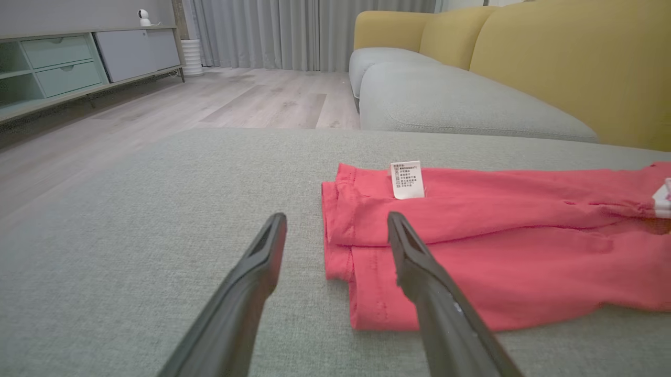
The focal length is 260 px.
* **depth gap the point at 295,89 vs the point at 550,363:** 89.7 in
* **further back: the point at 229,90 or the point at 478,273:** the point at 229,90
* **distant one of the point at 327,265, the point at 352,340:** the point at 327,265
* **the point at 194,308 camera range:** 6.3 in
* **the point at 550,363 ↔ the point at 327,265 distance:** 5.5 in
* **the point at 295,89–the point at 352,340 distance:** 100.9 in
